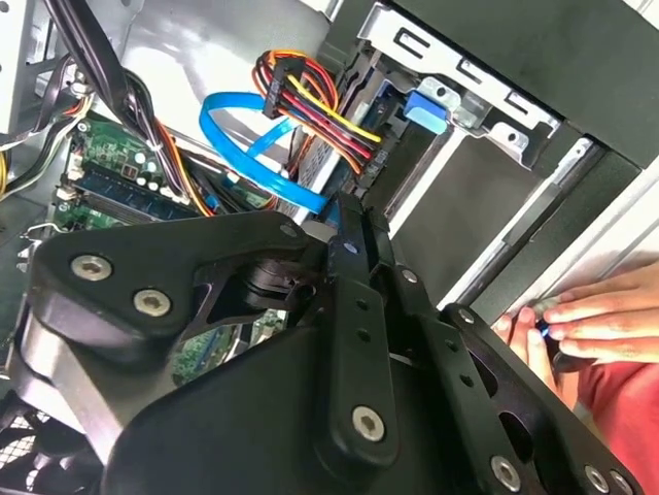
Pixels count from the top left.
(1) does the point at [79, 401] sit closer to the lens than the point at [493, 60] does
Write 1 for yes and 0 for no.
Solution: 1
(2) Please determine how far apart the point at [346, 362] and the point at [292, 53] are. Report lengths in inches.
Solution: 5.8 inches.
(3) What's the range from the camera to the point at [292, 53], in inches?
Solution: 6.9 inches.
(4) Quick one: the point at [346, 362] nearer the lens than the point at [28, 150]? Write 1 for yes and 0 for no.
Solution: 1
